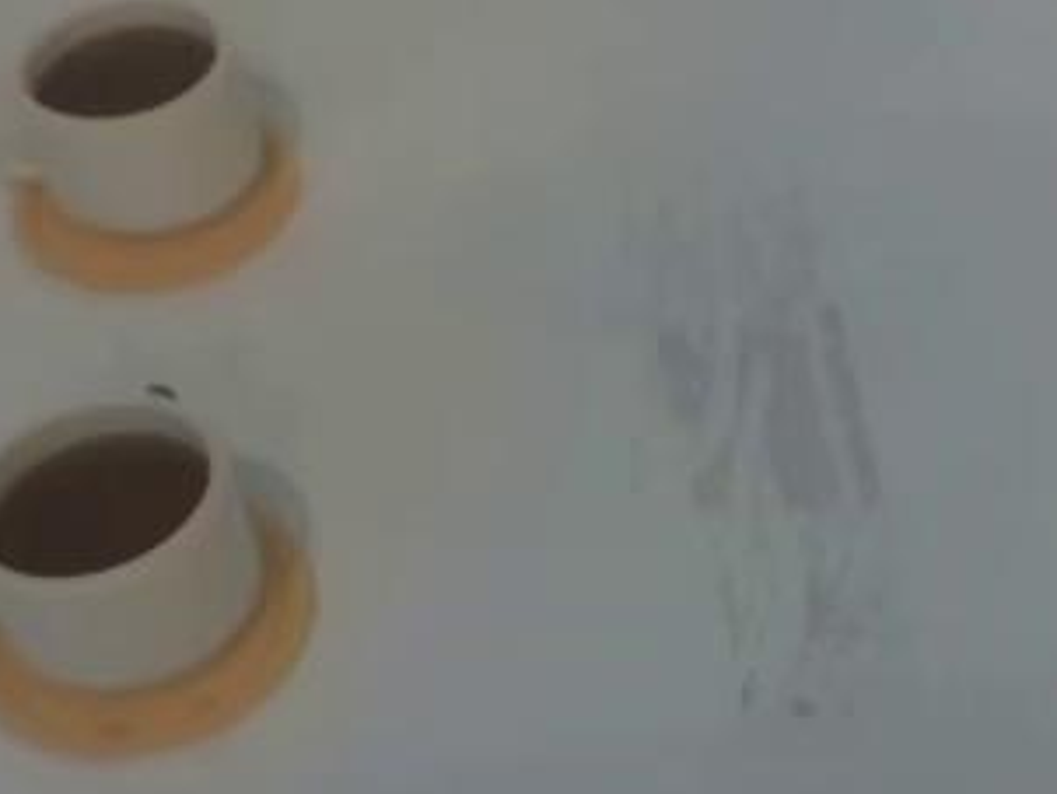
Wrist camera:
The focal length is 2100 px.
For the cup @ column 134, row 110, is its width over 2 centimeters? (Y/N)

Y

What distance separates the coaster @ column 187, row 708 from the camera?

42.2 centimeters

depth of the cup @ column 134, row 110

51.8 centimeters

